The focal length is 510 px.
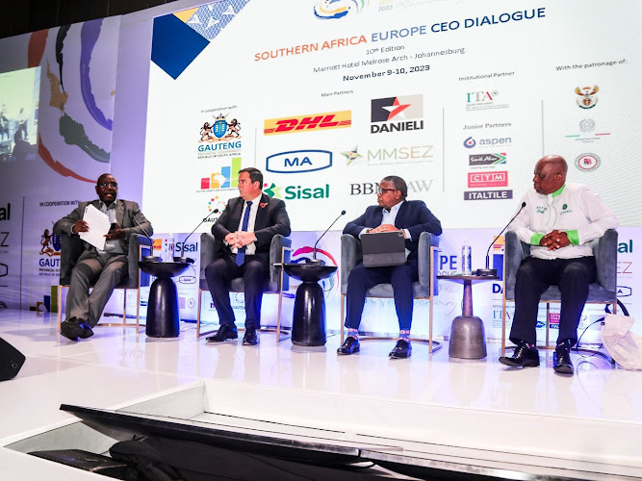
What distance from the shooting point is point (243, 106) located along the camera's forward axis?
472cm

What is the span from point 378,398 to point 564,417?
0.60 metres

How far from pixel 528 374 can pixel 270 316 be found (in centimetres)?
248

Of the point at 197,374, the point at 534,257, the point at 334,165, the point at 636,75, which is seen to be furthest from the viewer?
the point at 334,165

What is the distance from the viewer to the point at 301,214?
4.45m

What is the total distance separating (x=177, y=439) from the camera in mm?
1205

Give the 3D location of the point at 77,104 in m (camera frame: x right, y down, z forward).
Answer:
(-2.69, -1.50, 5.64)

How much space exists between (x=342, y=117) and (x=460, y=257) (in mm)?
1531

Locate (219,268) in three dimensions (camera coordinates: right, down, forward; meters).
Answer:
(-0.69, 0.19, 3.50)

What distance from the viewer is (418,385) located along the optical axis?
213 centimetres

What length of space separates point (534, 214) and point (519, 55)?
1.48m

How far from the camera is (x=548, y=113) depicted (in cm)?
374

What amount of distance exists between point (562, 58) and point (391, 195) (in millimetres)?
1650

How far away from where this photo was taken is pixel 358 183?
4256mm

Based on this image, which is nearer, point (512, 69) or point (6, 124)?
point (512, 69)

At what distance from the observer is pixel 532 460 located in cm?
149

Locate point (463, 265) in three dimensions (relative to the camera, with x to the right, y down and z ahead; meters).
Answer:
(1.08, 0.19, 3.88)

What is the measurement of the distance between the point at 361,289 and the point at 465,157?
1.48 metres

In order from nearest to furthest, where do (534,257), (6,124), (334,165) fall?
(534,257) → (334,165) → (6,124)

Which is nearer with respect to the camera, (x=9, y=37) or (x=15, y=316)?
(x=15, y=316)

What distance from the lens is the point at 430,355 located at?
122 inches

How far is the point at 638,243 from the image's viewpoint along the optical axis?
3531mm
